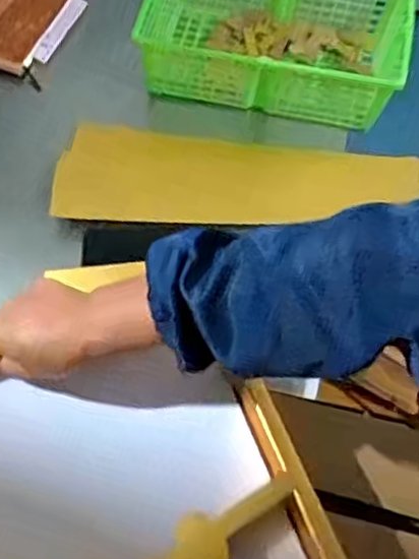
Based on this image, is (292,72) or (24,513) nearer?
(24,513)

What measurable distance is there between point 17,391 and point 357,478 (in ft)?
0.967

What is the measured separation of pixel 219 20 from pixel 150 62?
18.0 centimetres

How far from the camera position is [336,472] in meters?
0.570

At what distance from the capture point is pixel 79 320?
1.629 feet

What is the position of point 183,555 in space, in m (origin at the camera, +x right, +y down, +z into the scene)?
(-0.019, 0.190, 0.457)

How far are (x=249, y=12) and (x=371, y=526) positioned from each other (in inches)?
27.62

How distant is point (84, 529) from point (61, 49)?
654 millimetres

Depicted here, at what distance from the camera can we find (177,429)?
0.541 m

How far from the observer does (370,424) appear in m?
0.598

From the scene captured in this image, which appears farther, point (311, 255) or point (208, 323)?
point (208, 323)

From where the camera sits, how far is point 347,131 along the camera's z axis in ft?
2.959

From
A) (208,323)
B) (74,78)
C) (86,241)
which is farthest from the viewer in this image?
(74,78)

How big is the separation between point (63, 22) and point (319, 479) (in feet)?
2.291

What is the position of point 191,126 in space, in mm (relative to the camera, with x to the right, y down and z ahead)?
(-26, -216, 928)

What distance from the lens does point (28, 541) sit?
0.517 metres

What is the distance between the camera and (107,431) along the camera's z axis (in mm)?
544

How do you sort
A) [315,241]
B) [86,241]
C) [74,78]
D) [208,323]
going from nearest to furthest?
[315,241] < [208,323] < [86,241] < [74,78]

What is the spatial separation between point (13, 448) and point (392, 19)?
725mm

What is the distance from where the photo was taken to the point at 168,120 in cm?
92.3

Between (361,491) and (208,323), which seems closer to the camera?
(208,323)

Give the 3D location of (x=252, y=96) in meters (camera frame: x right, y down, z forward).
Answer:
(0.055, -0.238, 0.862)

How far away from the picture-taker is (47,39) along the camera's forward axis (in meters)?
0.903
